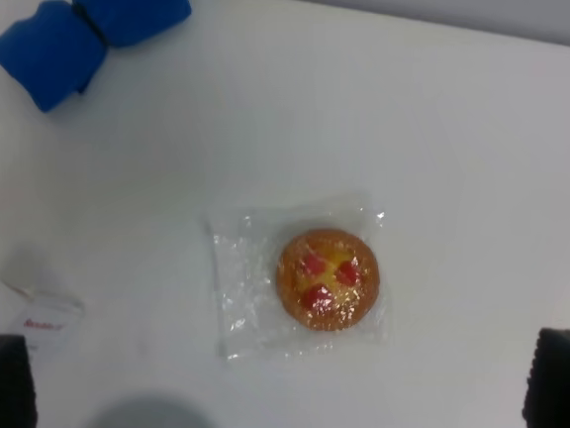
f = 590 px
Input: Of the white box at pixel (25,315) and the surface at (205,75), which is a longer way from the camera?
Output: surface at (205,75)
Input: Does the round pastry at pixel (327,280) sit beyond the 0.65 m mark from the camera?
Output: nope
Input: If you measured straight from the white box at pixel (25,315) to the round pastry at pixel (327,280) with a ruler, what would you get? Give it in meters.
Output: 0.198
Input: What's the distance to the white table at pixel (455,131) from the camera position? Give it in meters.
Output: 0.469
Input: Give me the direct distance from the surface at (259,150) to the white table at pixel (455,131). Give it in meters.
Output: 0.153
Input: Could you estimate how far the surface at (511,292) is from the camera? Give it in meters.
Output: 0.438
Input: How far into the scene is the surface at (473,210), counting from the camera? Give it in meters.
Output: 0.453
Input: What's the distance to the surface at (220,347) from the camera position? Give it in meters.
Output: 0.436
